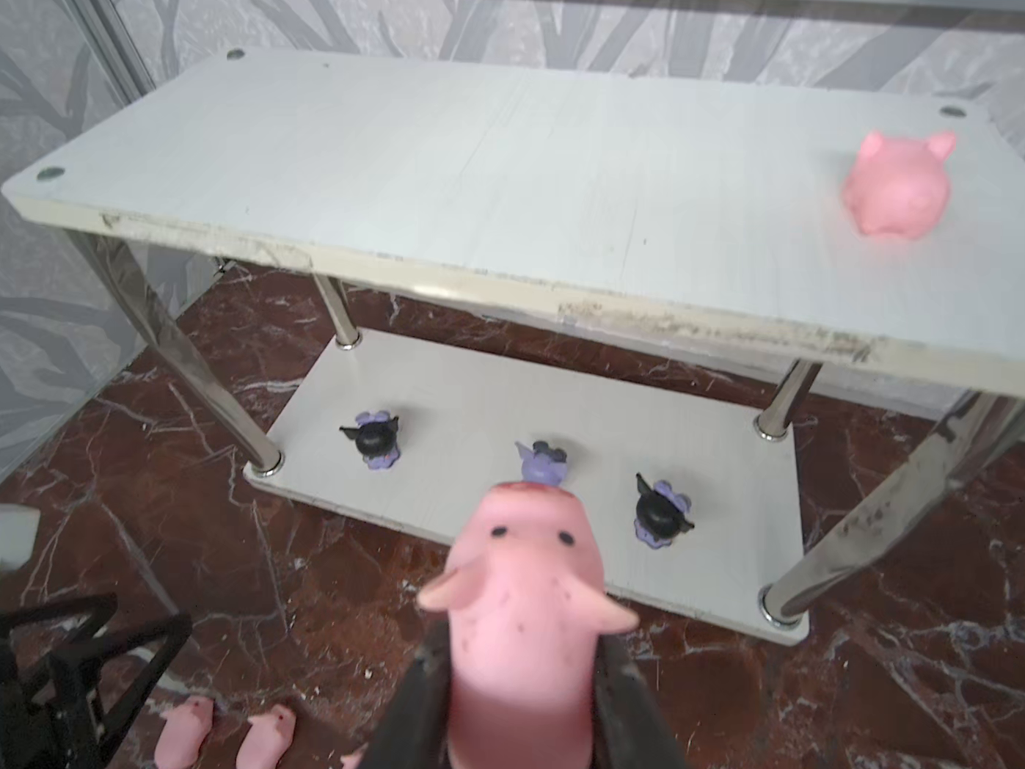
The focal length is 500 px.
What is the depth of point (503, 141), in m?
0.271
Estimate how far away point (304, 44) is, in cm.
55.4
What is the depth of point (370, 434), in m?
0.441
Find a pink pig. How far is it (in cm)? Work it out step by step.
Location: (519, 589)
Endpoints: (451, 658), (637, 619)
Size in pixels = sqrt((637 - 451)^2 + (658 - 619)^2) = 190 px
Real size ≈ 3.2 cm
Distance from the camera = focal length * real size / size in pixels = 500 * 3.2 / 190 = 8.4 cm
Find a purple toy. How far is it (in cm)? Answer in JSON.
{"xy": [544, 461], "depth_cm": 42.6}
